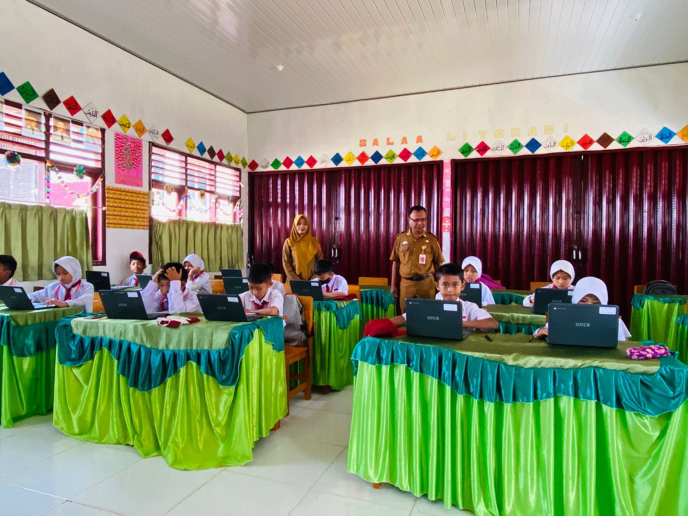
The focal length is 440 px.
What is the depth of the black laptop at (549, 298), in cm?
318.0
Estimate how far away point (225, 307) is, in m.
2.684
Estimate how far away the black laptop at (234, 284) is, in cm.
437.5
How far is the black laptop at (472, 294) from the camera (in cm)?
361.3
